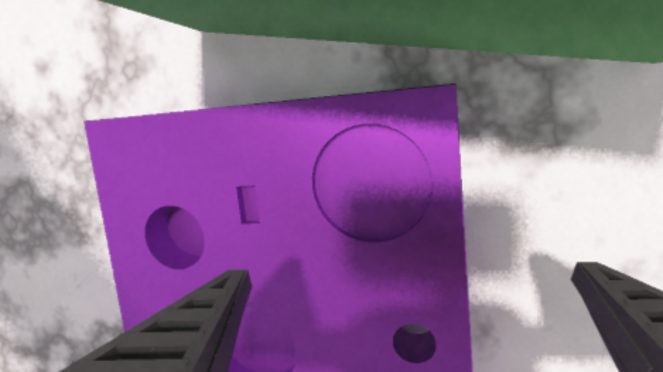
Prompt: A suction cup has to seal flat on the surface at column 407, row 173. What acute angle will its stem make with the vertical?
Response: 0 deg.

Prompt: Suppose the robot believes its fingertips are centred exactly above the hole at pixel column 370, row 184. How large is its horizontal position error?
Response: 2.3 cm.

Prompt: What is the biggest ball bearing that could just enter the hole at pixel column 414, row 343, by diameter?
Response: 1.6 cm.

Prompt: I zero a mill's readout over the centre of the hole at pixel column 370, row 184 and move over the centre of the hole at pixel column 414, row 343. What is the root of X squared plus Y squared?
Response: 6.2 cm.

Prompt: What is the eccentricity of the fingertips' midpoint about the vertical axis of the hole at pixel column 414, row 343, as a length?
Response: 4.4 cm.

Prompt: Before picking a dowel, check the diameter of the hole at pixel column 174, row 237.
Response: 2.7 cm.

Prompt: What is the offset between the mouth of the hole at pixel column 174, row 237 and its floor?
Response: 1.3 cm.

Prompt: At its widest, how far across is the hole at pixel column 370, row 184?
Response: 4.4 cm.

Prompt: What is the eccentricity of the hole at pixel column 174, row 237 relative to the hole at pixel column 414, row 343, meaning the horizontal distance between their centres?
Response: 10.3 cm.

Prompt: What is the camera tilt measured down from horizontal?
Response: 70 deg.

